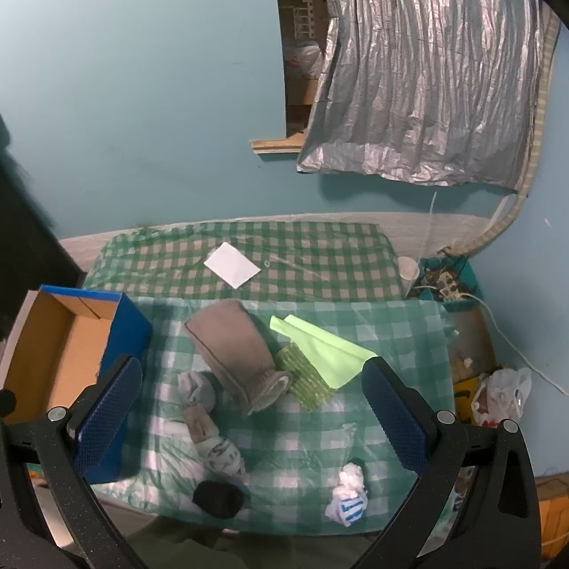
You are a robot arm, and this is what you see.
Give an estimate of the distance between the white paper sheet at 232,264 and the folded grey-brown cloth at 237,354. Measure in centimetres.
58.2

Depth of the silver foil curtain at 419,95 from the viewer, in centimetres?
48.7

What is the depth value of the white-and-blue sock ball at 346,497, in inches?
9.9

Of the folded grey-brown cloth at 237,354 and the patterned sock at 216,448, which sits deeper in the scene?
folded grey-brown cloth

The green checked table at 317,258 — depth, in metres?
0.929

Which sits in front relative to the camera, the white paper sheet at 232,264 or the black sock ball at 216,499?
black sock ball

